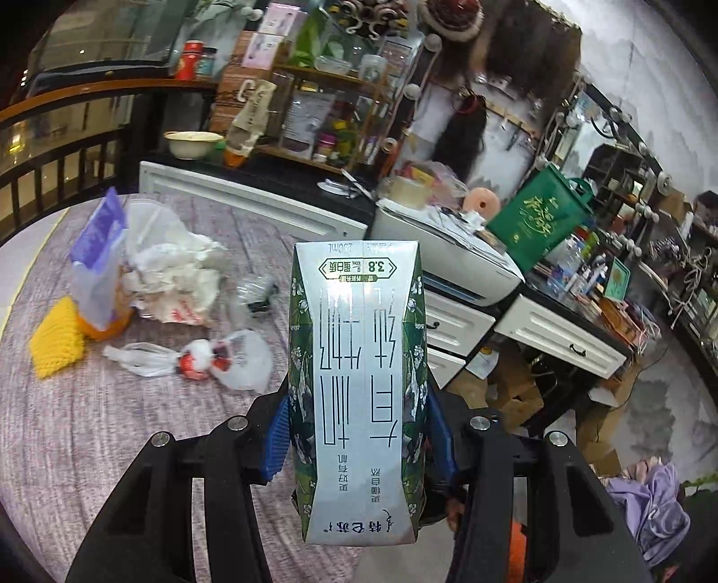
**Question:** Depth check: which is nearer the camera, point (507,238) or point (497,406)?
**Answer:** Point (507,238).

**Question:** Estimate the distance that separates point (388,455) and the green-and-white milk carton near (357,368). (in cm) Write numbers in words.
**Answer:** Three centimetres.

**Question:** the depth at the knotted white bag near (225,359) in cm? Write numbers in words.
**Answer:** Twenty-three centimetres.

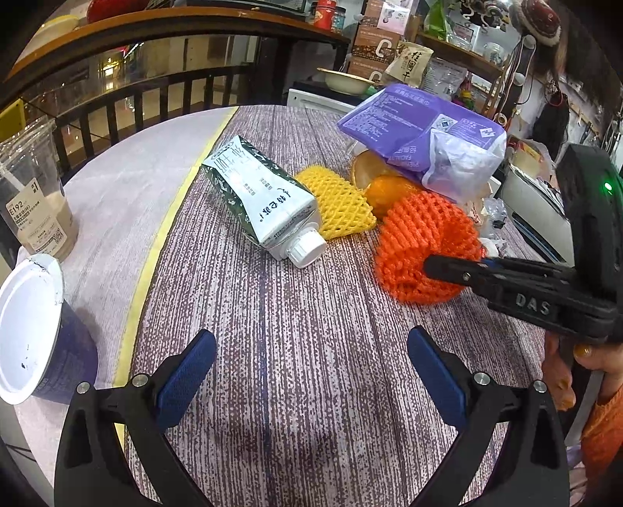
**Question:** Depth check: which is nearer the camera, point (310,451) or the green-and-white carton near (261,203)?
**Answer:** Point (310,451).

**Question:** Estimate the distance that separates the green-and-white carton near (261,203) and point (172,353). (in cm) Write numbers in words.
**Answer:** Eleven centimetres.

**Question:** the depth at point (275,364) in cm? Write numbers in words.
**Answer:** Thirteen centimetres.

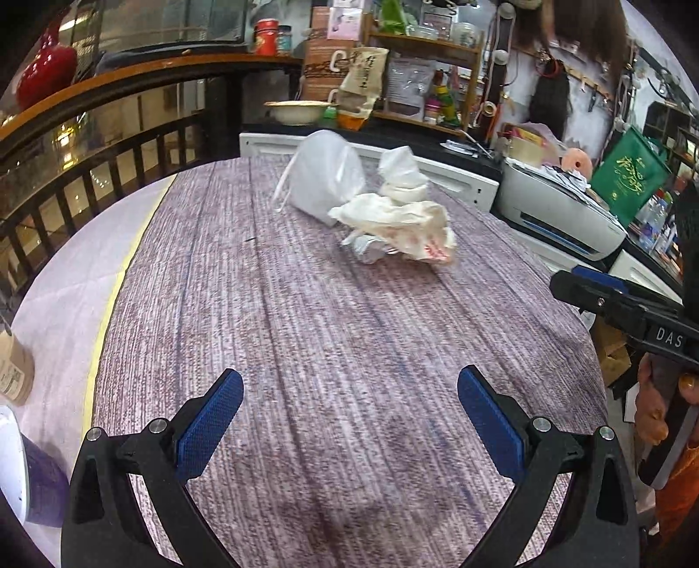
**Question:** Depth check: which is nearer the camera, the printer near (564,214) or the white plastic bag near (326,175)?
**Answer:** The white plastic bag.

**Question:** Estimate the distance that separates the printer near (564,214) and point (186,168). (in cm) Write numbers in words.
**Answer:** One hundred fifty-seven centimetres.

**Question:** the depth at point (475,186) in cm? Write numbers in words.
**Answer:** Fifty-eight centimetres.

